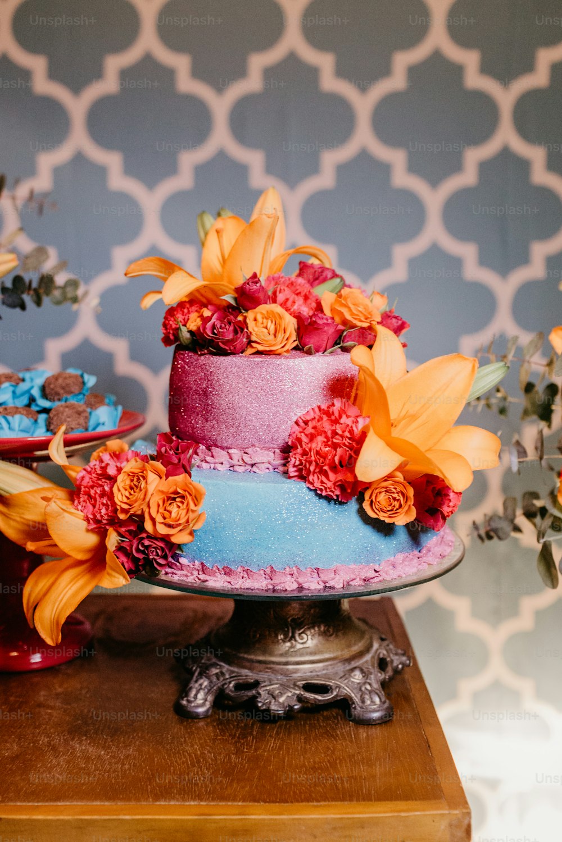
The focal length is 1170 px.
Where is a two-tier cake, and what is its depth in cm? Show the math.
Location: (306, 417)
Edge pixels: (205, 215), (386, 576)
Span in the image = √((386 − 205)² + (576 − 215)²) = 404 px
Actual span ≈ 32.8 cm
Depth = focal length × actual span ÷ span in the image = 1170 × 32.8 ÷ 404 = 95.0 cm
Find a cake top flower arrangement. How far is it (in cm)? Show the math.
Location: (262, 294)
Edge pixels: (128, 269), (406, 321)
Span in the image = √((406 − 128)² + (321 − 269)²) = 283 px
Actual span ≈ 23.7 cm
Depth = focal length × actual span ÷ span in the image = 1170 × 23.7 ÷ 283 = 98.0 cm
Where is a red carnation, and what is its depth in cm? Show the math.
Location: (329, 449)
Edge pixels: (326, 496), (336, 397)
Span in the image = √((336 − 326)² + (496 − 397)²) = 100 px
Actual span ≈ 7.8 cm
Depth = focal length × actual span ÷ span in the image = 1170 × 7.8 ÷ 100 = 91.3 cm
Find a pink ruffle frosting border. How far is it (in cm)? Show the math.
Location: (313, 574)
Edge pixels: (164, 574), (450, 552)
Span in the image = √((450 − 164)² + (574 − 552)²) = 287 px
Actual span ≈ 22.9 cm
Depth = focal length × actual span ÷ span in the image = 1170 × 22.9 ÷ 287 = 93.4 cm
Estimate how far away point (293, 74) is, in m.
1.32
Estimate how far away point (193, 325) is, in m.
0.97
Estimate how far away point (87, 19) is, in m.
1.32
